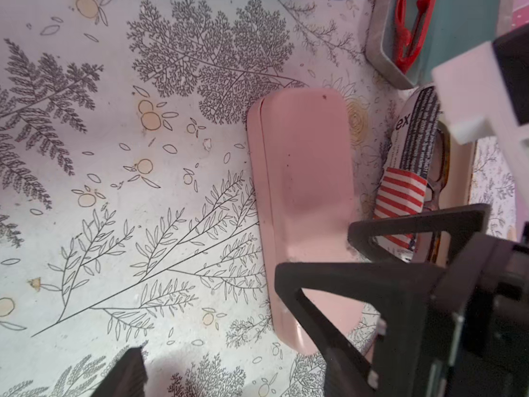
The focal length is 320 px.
In this image, is the case at (307, 200) less than 250 mm from the tips of the fingers? Write 1 for yes and 0 for no.

1

